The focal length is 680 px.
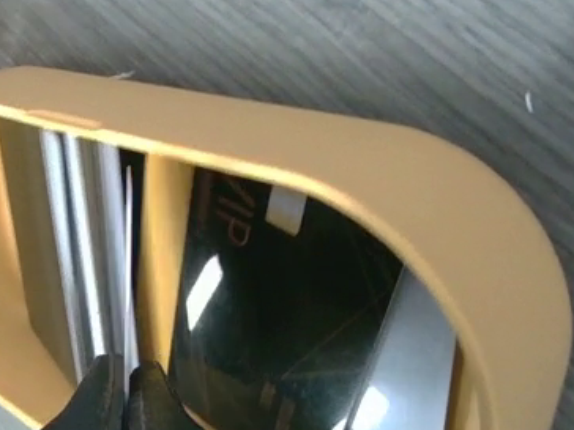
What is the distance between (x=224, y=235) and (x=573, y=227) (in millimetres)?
70

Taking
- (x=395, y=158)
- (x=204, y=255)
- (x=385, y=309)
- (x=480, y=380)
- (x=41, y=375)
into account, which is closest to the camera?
(x=480, y=380)

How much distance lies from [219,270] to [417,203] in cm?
7.0

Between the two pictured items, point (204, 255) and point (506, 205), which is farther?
point (204, 255)

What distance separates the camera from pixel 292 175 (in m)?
0.11

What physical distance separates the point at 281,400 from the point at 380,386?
0.03 metres

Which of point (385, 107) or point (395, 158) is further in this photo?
point (385, 107)

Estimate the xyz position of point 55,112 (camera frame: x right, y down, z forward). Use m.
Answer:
(-0.049, -0.022, 0.141)

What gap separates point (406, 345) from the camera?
146mm

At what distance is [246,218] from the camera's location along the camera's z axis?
6.16 inches

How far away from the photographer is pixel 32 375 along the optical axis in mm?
211

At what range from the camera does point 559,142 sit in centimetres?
13.0

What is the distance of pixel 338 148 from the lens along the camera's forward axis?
0.12 m

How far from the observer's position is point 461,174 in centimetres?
12.3

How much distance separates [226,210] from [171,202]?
0.62 inches

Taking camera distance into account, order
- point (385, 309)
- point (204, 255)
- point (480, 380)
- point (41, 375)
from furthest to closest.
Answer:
1. point (41, 375)
2. point (204, 255)
3. point (385, 309)
4. point (480, 380)

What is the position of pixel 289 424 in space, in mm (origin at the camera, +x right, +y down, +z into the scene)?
(1, 52, 168)

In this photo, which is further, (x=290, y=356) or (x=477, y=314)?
(x=290, y=356)

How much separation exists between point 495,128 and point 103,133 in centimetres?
7.2

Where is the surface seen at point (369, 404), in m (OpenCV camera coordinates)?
(0.018, 0.042, 0.155)

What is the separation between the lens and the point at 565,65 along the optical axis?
0.13 meters

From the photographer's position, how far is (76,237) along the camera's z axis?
0.568 ft

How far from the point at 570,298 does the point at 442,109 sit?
0.136 ft
